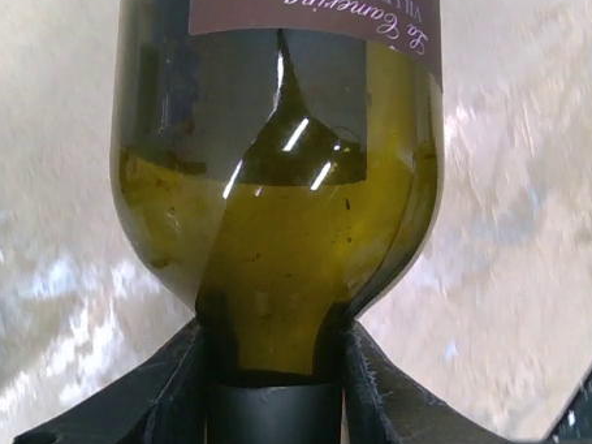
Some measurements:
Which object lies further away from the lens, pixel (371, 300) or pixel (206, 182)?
pixel (371, 300)
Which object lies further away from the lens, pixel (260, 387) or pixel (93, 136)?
pixel (93, 136)
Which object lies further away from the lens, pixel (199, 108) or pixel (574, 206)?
pixel (574, 206)
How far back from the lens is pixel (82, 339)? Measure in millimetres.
243 mm
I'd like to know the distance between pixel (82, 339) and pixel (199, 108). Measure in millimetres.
178 mm
